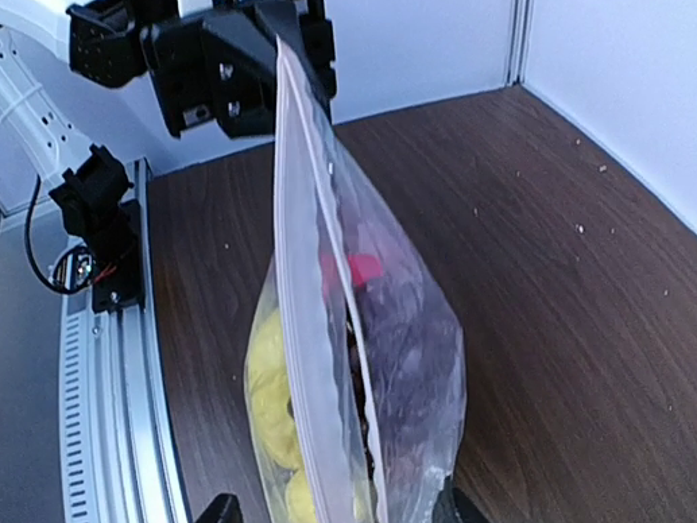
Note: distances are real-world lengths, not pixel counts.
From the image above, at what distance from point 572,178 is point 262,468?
1.823 feet

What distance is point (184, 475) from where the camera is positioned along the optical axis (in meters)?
0.364

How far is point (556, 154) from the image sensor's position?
0.647 m

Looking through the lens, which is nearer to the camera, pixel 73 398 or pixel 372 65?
pixel 73 398

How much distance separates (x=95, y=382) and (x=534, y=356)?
46.0 centimetres

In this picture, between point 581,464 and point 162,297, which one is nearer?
point 581,464

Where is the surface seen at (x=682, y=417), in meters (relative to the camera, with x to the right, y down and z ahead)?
(0.340, 0.155, 0.359)

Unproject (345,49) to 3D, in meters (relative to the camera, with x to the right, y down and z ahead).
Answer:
(-0.003, -0.348, 0.696)

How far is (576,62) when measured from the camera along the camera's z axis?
671 millimetres

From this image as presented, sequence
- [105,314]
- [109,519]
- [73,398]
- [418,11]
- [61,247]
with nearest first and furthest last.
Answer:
[109,519] → [73,398] → [105,314] → [61,247] → [418,11]

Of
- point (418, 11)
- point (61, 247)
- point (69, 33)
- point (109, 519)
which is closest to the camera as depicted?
point (69, 33)

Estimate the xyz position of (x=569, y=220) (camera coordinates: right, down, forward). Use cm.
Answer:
(28.9, -5.4, 55.0)

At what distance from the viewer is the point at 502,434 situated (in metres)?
0.376

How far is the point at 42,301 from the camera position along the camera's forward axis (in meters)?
0.509

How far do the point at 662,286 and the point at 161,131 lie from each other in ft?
2.499

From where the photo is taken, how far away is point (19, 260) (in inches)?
22.20

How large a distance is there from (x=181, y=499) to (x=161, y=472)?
0.034 meters

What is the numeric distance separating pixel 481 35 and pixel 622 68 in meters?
0.284

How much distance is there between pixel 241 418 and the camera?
0.402m

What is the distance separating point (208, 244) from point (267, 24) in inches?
15.99

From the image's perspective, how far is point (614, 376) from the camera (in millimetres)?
400

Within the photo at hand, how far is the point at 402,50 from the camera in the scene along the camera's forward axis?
0.733 metres

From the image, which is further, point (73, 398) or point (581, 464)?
point (73, 398)
